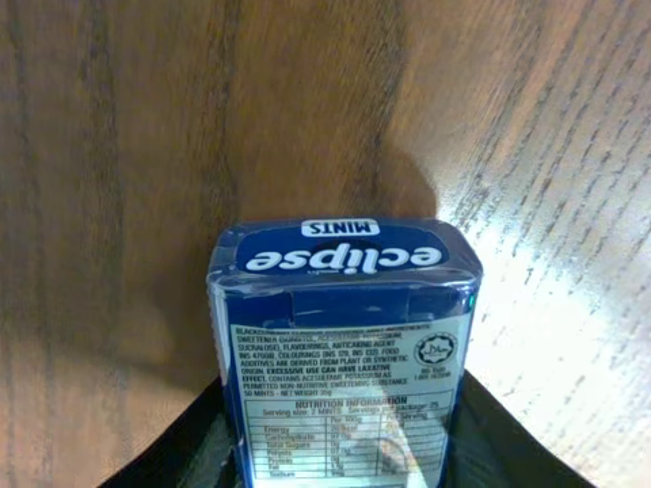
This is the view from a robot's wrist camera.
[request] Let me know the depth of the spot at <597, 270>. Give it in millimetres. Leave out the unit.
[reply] 86
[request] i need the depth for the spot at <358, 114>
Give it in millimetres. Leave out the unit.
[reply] 70
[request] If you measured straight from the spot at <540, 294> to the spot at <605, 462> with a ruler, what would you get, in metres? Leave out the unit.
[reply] 0.063
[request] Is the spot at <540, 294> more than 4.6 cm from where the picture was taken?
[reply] yes
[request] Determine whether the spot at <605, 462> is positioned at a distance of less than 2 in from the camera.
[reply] no
